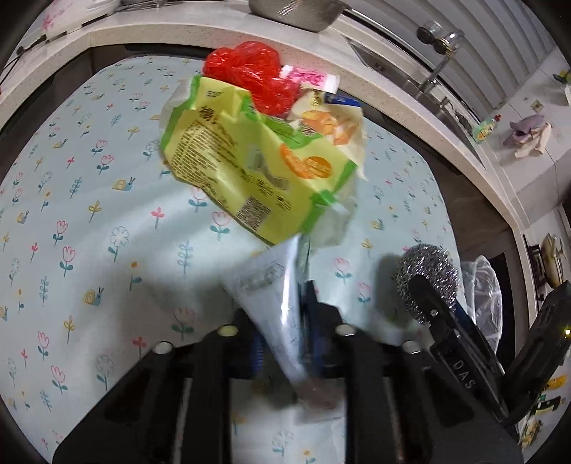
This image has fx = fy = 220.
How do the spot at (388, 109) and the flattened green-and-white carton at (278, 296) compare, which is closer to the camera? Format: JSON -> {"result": "flattened green-and-white carton at (278, 296)"}
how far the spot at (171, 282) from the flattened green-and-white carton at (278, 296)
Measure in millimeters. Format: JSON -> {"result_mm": 91}
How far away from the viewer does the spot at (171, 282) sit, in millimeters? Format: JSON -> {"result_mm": 134}
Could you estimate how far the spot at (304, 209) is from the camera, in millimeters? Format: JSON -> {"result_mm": 129}
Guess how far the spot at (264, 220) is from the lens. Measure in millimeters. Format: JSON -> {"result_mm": 159}
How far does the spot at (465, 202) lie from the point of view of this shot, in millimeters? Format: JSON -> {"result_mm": 535}
